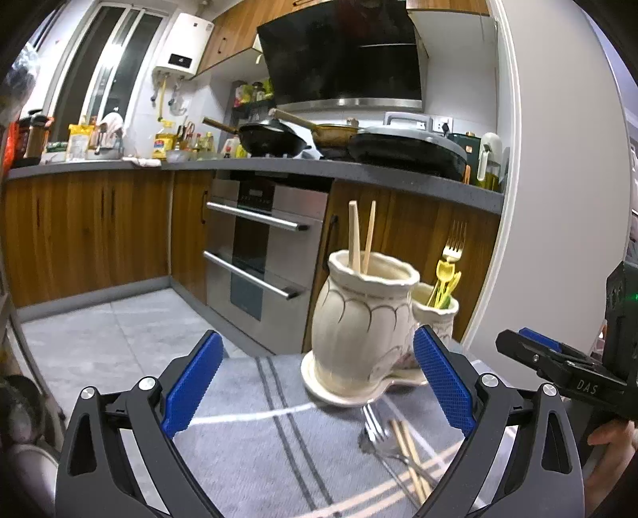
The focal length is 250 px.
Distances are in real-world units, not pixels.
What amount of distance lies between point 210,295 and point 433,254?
97.2 centimetres

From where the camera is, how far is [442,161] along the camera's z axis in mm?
475

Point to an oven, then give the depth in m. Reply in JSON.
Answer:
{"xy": [258, 247], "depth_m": 0.823}

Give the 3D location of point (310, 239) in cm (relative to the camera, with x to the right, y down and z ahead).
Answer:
(-2.5, -6.7, 69.7)

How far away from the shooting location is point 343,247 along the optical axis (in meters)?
0.643

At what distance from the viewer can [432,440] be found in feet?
0.614

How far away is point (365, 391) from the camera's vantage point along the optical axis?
8.91 inches

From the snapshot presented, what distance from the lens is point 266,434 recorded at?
18.2cm

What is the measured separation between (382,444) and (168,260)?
1517mm

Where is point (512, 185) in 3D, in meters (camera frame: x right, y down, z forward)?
(0.333, -0.134, 0.311)

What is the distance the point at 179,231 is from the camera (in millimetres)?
1184

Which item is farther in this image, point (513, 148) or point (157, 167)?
point (157, 167)

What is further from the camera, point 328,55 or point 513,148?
point 328,55

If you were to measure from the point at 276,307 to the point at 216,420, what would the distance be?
64.1 cm

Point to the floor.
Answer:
(99, 330)

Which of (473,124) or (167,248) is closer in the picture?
(473,124)

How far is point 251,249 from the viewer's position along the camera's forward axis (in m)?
0.848

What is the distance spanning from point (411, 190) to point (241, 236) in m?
0.620

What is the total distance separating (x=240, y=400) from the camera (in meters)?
0.214
